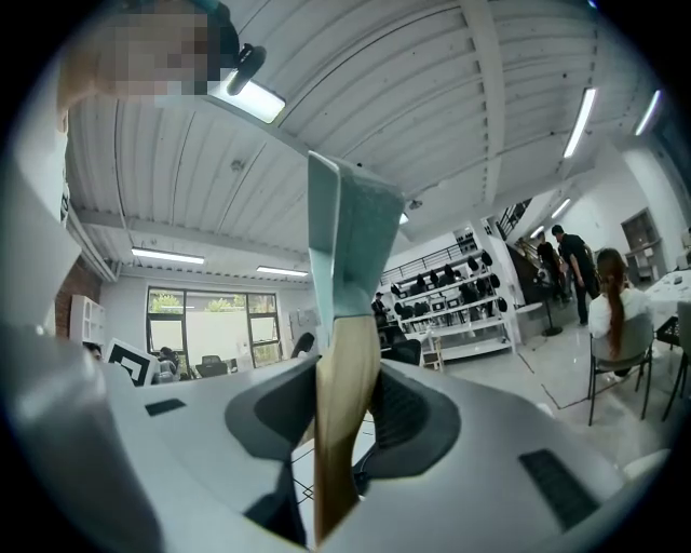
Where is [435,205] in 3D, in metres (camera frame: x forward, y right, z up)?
(2.679, 1.653, 1.305)

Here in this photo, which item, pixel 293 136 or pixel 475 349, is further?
pixel 475 349

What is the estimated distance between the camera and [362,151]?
150.6cm

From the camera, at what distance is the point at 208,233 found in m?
2.065

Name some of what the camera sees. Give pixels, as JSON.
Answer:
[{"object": "wooden handle", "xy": [343, 422]}]

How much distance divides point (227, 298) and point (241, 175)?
3332 millimetres

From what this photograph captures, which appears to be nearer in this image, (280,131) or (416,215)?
(280,131)

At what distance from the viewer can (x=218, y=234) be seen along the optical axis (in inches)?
86.12

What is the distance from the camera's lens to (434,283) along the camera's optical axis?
2.798 m

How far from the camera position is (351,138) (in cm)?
134.1

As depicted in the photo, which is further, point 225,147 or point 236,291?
point 236,291

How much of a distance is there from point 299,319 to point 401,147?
444.6cm

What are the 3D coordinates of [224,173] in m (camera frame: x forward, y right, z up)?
(1.317, -1.321, 1.095)

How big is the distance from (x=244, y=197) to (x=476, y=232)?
4045mm

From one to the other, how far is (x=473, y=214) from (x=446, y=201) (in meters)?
0.830

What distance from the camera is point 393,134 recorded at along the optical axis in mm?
1334

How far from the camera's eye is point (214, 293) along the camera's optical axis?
3329mm

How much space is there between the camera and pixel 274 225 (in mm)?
2363
